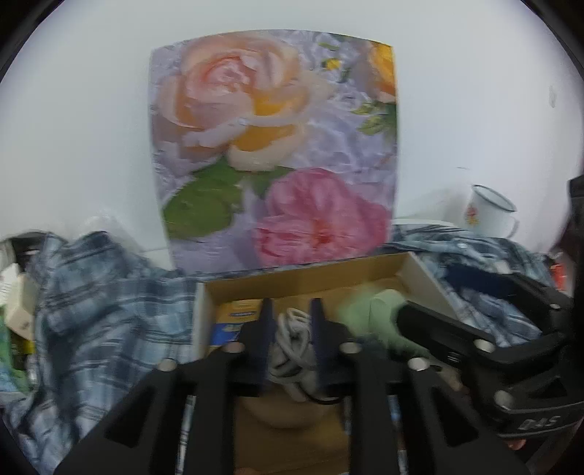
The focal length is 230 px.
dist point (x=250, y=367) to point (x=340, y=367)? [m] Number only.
0.033
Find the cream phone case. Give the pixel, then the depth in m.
no cream phone case in view
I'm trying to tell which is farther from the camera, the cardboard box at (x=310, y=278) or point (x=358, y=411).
cardboard box at (x=310, y=278)
